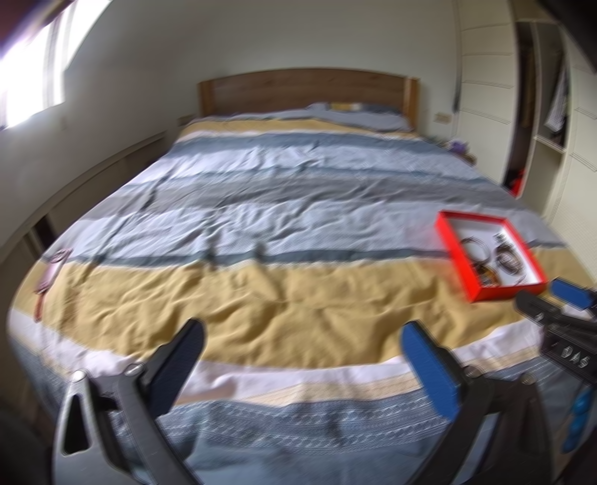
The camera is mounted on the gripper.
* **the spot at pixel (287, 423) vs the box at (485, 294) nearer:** spot at pixel (287, 423)
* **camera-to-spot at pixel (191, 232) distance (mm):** 413
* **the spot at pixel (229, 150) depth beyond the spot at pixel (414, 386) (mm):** 783
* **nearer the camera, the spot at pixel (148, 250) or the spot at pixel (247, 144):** spot at pixel (148, 250)
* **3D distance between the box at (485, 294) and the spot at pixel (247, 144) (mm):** 1123
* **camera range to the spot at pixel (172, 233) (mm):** 415
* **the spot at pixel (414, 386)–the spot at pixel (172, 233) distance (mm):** 475
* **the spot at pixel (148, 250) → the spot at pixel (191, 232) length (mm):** 97
